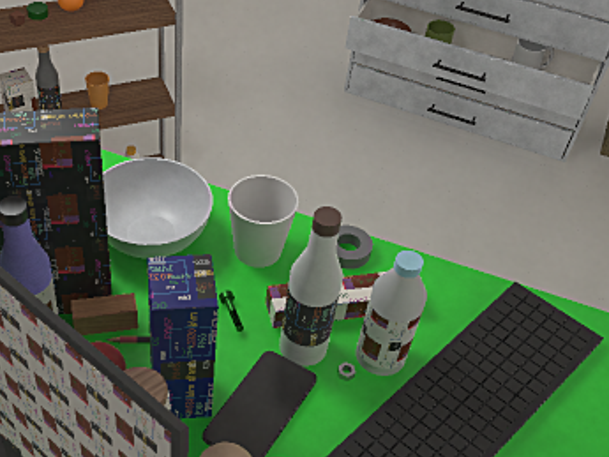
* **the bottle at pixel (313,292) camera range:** 99.9 cm
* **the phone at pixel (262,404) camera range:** 104.0 cm
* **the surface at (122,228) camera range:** 122.0 cm
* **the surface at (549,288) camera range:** 254.9 cm
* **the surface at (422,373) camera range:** 109.4 cm
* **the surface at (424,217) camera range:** 269.5 cm
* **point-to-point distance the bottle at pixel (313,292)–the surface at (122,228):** 35.1 cm
